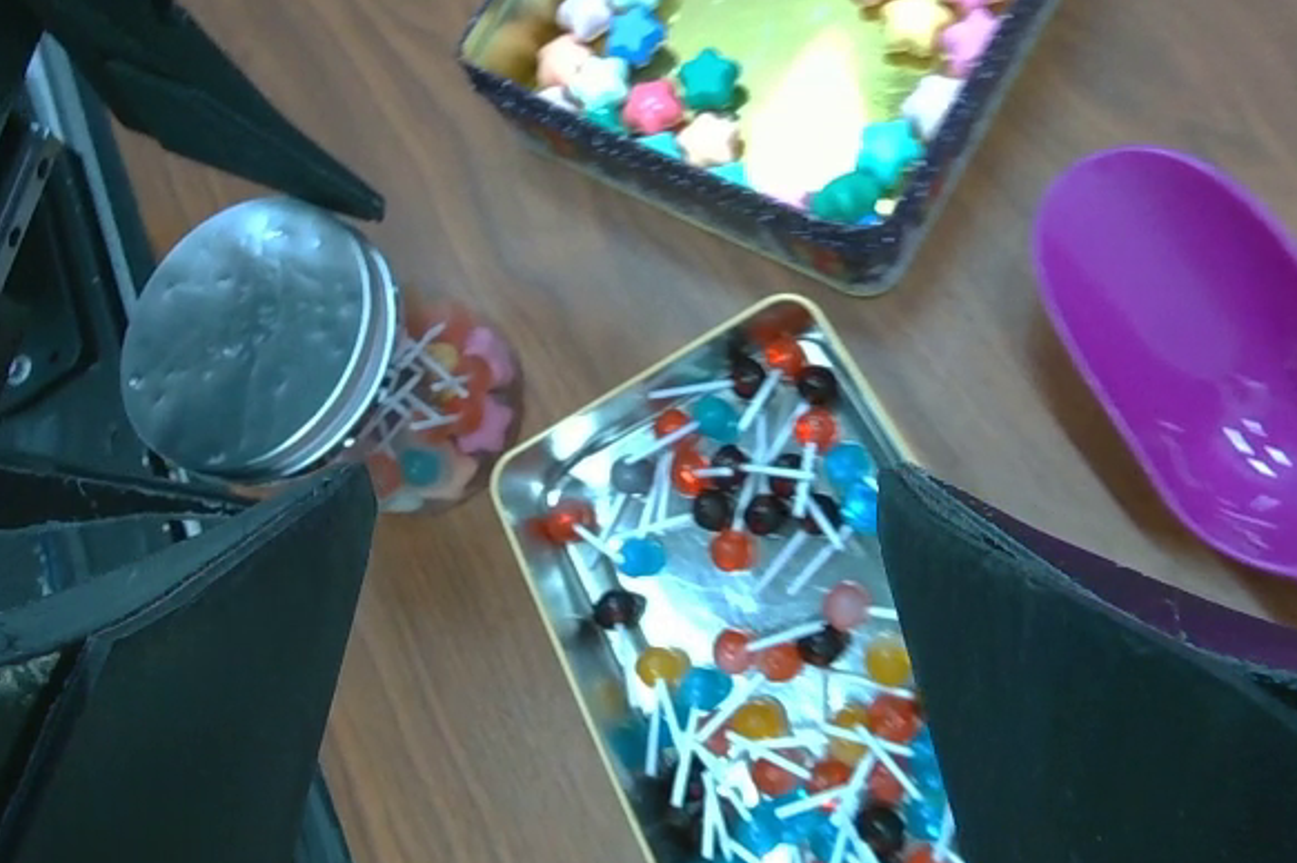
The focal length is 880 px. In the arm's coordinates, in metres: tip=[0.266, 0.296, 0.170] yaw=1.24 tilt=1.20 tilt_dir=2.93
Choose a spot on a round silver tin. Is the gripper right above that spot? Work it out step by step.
Round silver tin: pixel (261, 339)
Spot straight below the gripper: (757, 562)
Offset right in the picture ~ -0.123 m
Offset up in the picture ~ 0.056 m
Picture right, in the arm's axes = (cos(yaw), sin(yaw)) = (cos(1.24), sin(1.24)) = (0.325, 0.946)
Picture up, in the arm's axes = (-sin(yaw), cos(yaw)) = (-0.946, 0.325)
Move = offset right * picture right + offset up * picture up = -0.123 * (0.325, 0.946) + 0.056 * (-0.946, 0.325) = (-0.093, -0.098) m
New position = tip + move = (0.266, 0.296) + (-0.093, -0.098) = (0.173, 0.198) m
Distance to move = sqrt((-0.093)**2 + (-0.098)**2) = 0.135 m
Lined up (within 0.02 m)? 0.135 >= 0.02, so no
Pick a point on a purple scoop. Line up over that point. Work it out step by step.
Purple scoop: pixel (1180, 294)
Spot straight below the gripper: (757, 562)
Offset right in the picture ~ 0.128 m
Offset up in the picture ~ 0.068 m
Picture right, in the arm's axes = (cos(yaw), sin(yaw)) = (cos(1.24), sin(1.24)) = (0.325, 0.946)
Picture up, in the arm's axes = (-sin(yaw), cos(yaw)) = (-0.946, 0.325)
Move = offset right * picture right + offset up * picture up = 0.128 * (0.325, 0.946) + 0.068 * (-0.946, 0.325) = (-0.023, 0.143) m
New position = tip + move = (0.266, 0.296) + (-0.023, 0.143) = (0.243, 0.439) m
Distance to move = sqrt((-0.023)**2 + 0.143**2) = 0.145 m
Already lined up (within 0.02 m)? 0.145 >= 0.02, so no
